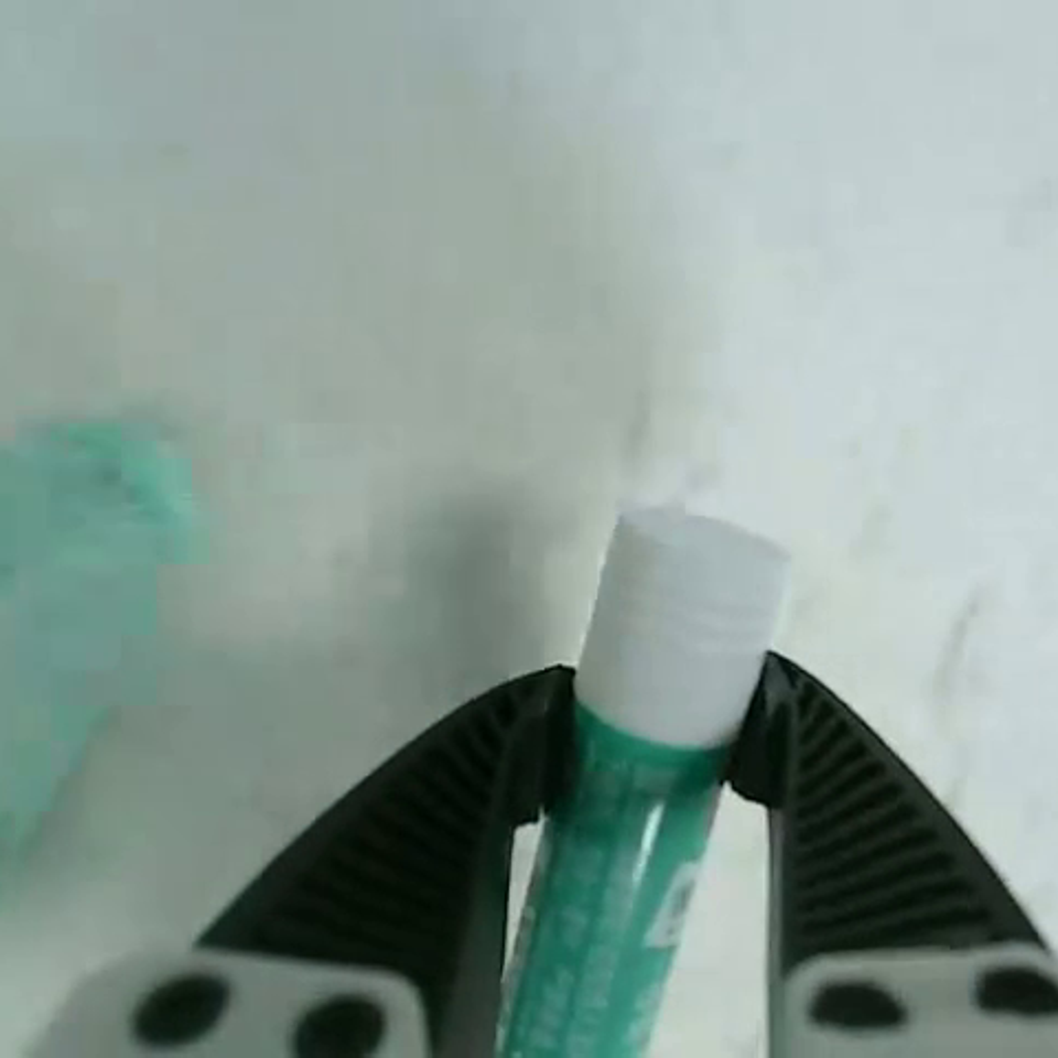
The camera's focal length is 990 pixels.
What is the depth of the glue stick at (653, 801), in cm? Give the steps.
True span ~ 1.9 cm
Edge pixels: (572, 778), (712, 818)
Apparent span = sqrt((712 - 572)**2 + (818 - 778)**2) = 146 px
Depth = focal length * true span / apparent span = 990 * 1.9 / 146 = 12.9 cm
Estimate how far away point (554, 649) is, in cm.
16.2
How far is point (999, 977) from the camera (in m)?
0.079
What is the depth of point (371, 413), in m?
0.151
